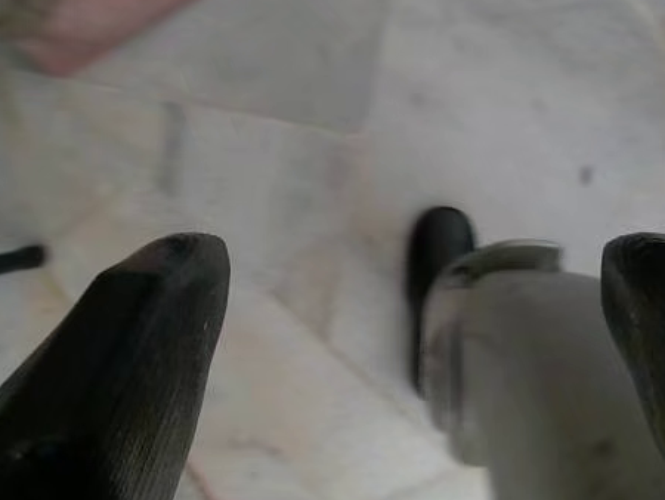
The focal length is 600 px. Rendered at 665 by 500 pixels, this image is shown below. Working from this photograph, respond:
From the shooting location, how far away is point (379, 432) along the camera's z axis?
0.645m

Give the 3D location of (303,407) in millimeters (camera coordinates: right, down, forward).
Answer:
(-30, 165, 644)

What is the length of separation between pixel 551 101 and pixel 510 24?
0.096 meters

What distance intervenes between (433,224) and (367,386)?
0.610 ft

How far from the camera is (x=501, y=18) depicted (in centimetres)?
62.7

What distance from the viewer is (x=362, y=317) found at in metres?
0.640

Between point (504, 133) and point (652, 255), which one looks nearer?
point (652, 255)

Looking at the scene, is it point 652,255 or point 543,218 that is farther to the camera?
point 543,218

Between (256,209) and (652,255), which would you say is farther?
(256,209)

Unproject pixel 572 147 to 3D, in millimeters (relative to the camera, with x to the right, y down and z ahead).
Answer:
(261, -111, 628)

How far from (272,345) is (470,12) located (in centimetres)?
41.7

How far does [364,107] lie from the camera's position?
0.635m

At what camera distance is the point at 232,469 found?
650mm

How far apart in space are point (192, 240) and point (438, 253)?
533 mm

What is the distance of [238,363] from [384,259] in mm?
188

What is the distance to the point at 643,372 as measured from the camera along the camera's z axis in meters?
0.086

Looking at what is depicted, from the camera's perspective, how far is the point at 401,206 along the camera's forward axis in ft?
2.092

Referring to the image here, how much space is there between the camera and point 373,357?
64.1 centimetres

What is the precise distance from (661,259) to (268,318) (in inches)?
22.62

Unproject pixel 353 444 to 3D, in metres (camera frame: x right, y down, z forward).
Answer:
(0.023, 0.205, 0.646)

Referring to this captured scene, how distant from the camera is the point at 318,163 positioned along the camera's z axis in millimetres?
639
